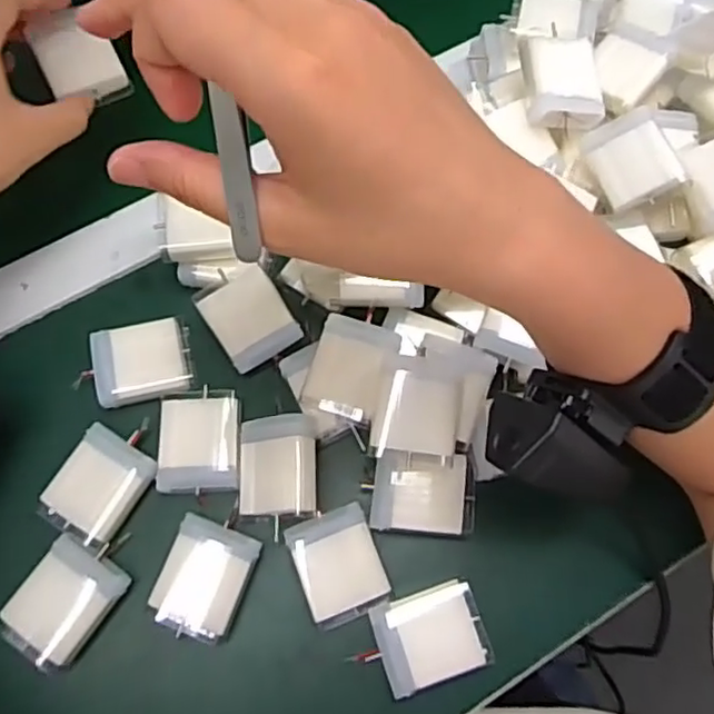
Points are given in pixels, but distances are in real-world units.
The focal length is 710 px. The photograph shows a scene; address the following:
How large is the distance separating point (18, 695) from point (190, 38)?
1.028 ft

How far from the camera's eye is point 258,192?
21.1 cm

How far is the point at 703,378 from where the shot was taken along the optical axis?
26.6cm

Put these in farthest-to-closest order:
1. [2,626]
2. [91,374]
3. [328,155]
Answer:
[91,374], [2,626], [328,155]

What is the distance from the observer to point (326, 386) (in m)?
0.367

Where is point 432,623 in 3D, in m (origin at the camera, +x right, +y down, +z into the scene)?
(0.036, 0.127, 0.349)

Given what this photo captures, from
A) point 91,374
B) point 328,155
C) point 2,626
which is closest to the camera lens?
point 328,155

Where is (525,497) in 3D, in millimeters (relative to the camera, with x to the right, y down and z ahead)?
(90, 74, 381)

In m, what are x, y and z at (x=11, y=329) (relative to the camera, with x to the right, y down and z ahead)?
(-0.198, -0.016, 0.413)

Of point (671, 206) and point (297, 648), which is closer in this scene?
point (297, 648)

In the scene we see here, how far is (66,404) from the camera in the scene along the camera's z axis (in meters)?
0.402

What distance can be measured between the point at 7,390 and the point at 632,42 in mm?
403

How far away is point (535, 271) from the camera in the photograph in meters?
0.220

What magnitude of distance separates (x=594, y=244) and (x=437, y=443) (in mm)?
145

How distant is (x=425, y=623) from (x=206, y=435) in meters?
0.146

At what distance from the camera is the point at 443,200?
0.202 m

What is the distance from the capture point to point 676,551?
36.3cm

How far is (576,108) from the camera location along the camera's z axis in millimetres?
379

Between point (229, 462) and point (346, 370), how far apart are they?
7.9 cm

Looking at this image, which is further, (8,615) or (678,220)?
(678,220)

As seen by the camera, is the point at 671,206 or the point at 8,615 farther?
the point at 671,206

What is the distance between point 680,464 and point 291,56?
25.1cm

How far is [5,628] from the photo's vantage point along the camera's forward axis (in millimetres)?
354
